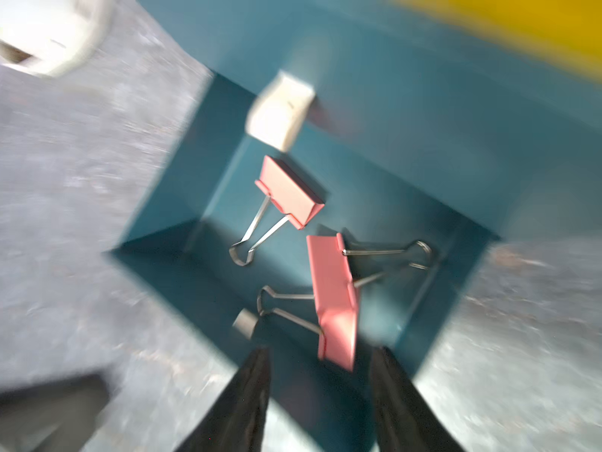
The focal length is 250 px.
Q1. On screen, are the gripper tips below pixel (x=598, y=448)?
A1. No.

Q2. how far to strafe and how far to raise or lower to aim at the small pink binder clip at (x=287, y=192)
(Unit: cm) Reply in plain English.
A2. The offset is 2.4 cm left and 2.0 cm up.

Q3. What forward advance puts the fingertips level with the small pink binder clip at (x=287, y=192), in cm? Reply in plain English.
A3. Approx. 11.6 cm.

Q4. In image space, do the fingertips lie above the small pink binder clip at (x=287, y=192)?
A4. No.

